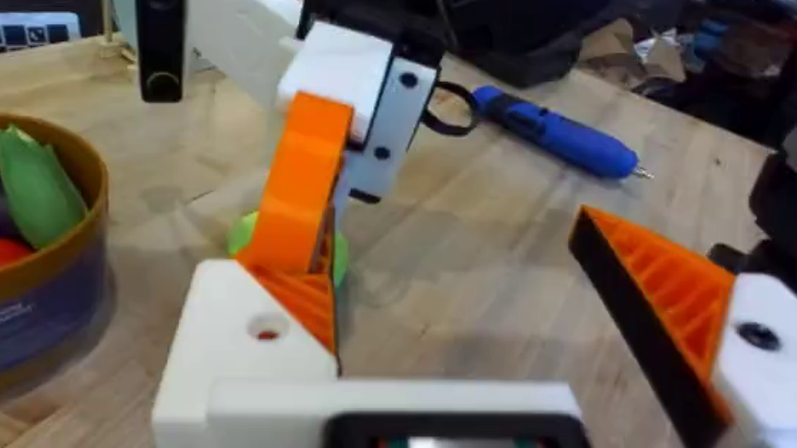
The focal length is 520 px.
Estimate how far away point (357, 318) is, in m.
0.365
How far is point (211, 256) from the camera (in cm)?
38.3
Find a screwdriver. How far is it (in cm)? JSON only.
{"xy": [570, 139], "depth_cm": 60.5}
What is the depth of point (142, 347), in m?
0.314
